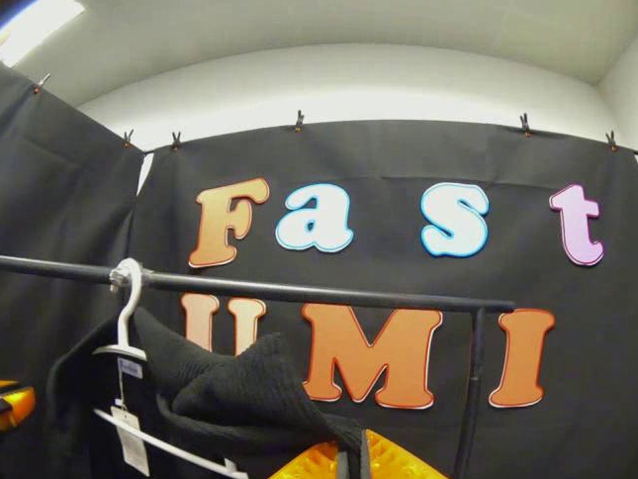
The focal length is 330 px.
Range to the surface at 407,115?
Roughly 104.4 centimeters from the viewpoint.
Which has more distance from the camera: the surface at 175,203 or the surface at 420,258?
The surface at 175,203 is further.
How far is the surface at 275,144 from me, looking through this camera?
Roughly 114.9 centimeters from the viewpoint.
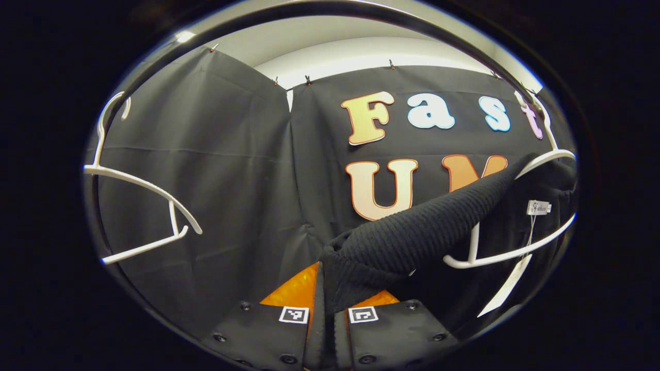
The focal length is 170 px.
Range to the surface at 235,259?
Roughly 51.6 centimeters from the viewpoint.
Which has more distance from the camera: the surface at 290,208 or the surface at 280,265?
The surface at 290,208 is further.
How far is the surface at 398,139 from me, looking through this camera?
Roughly 72.7 centimeters from the viewpoint.
